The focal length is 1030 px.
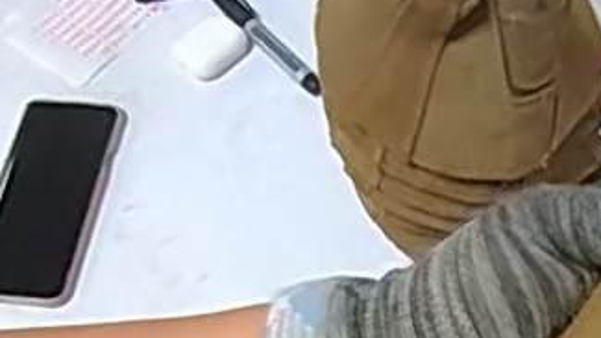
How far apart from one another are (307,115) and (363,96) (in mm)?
249

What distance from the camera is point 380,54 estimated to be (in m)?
0.53

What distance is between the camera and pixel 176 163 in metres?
0.81

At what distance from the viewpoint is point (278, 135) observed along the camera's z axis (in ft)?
2.65

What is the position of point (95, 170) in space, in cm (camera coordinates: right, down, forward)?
(-15.6, 0.1, 81.9)

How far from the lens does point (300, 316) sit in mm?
327

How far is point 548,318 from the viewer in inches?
11.24

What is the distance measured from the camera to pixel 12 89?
0.86m

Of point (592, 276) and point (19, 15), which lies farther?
point (19, 15)

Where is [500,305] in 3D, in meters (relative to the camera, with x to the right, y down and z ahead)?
(0.055, 0.038, 0.283)

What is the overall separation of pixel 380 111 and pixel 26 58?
1.364 ft

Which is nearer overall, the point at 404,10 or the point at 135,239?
the point at 404,10

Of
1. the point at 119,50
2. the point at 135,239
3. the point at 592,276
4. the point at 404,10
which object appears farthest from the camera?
the point at 119,50

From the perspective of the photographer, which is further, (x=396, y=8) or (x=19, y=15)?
(x=19, y=15)

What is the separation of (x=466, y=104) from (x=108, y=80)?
400 mm

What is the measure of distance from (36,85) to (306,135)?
0.23 meters

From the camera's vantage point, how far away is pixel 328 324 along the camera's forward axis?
31.9cm

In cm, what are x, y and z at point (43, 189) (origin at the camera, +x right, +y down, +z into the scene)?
(-19.3, 1.5, 81.5)

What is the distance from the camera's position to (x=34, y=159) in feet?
2.71

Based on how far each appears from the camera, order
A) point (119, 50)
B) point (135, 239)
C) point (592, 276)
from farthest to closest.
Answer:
1. point (119, 50)
2. point (135, 239)
3. point (592, 276)

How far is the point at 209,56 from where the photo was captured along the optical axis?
2.770 ft

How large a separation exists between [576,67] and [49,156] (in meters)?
0.42
